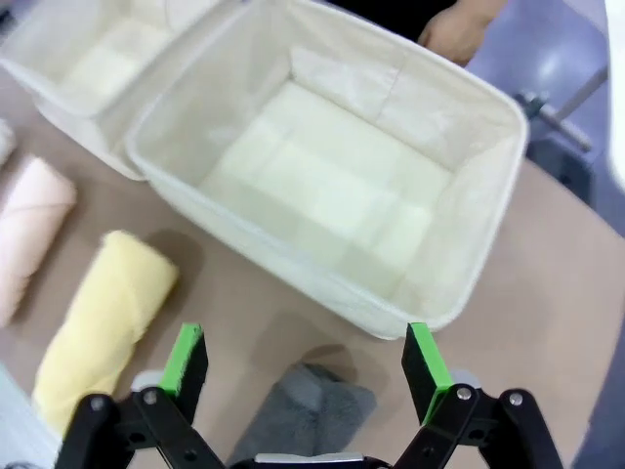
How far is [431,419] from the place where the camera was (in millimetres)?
80

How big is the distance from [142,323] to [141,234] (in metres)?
0.111

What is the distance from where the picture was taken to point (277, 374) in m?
0.320

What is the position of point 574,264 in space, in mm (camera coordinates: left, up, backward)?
(-319, -27, -342)

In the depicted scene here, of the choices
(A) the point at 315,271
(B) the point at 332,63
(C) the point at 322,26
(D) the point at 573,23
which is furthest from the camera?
(D) the point at 573,23

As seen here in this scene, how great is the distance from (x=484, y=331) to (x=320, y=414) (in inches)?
7.70

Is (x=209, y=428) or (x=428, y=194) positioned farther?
(x=428, y=194)

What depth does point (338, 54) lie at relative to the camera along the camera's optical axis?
33.2cm

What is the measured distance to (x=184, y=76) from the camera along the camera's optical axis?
0.834ft

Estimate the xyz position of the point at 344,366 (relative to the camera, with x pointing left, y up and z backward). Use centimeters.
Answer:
(-2.9, -12.0, -32.2)

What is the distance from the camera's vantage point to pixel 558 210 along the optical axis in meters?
0.360

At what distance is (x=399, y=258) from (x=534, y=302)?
0.550 feet

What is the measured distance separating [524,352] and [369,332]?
0.180 m

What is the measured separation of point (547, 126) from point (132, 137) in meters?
1.668

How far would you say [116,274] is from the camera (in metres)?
0.272

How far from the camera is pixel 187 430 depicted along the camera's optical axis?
74 millimetres

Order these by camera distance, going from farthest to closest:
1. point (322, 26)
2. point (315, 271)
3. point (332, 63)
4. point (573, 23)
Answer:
1. point (573, 23)
2. point (332, 63)
3. point (322, 26)
4. point (315, 271)

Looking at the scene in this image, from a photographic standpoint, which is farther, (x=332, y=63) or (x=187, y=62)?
(x=332, y=63)

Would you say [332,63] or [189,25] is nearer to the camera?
[189,25]

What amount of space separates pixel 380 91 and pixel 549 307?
1.008 feet

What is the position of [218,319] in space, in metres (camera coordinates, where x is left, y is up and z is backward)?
(0.095, -0.077, -0.332)

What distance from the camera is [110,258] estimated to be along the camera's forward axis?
274 millimetres

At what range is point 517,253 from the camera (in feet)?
1.136
